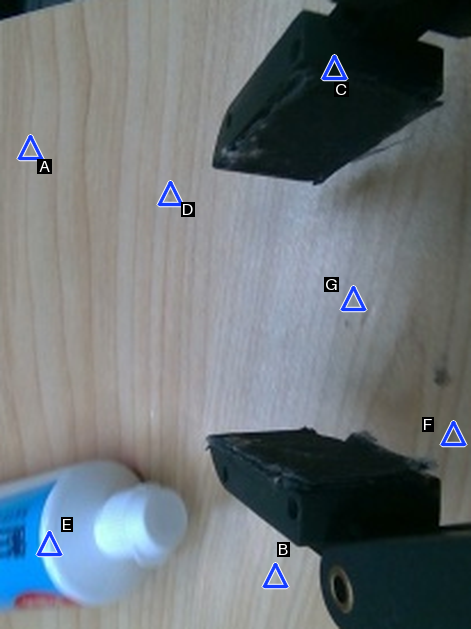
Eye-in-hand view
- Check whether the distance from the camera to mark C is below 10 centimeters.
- yes
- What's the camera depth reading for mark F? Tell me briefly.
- It's 10.9 centimeters away.
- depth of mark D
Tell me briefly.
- 14.7 centimeters or so.
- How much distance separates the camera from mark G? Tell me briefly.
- Approximately 12.0 centimeters.
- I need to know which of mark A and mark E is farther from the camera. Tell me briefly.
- Mark A is further.
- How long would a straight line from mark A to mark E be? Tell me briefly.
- 13.1 centimeters
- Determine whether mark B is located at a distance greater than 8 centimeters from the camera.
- yes
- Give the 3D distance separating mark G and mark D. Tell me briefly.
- Around 6.3 centimeters.
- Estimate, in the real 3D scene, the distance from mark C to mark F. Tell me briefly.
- It's about 7.9 centimeters.
